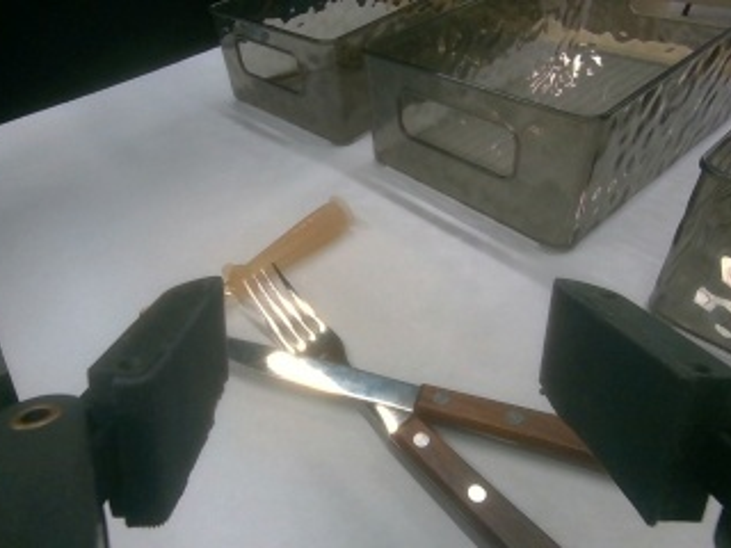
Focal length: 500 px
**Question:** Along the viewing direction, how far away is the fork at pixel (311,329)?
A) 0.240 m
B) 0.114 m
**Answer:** A

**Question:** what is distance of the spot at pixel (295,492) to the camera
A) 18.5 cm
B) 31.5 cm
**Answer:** A

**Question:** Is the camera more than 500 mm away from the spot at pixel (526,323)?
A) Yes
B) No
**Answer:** B

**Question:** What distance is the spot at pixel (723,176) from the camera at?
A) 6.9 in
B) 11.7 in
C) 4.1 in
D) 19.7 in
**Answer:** A

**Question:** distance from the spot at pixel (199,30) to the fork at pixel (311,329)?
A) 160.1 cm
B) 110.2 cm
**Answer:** B

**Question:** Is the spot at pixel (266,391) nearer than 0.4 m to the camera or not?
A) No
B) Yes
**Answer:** B

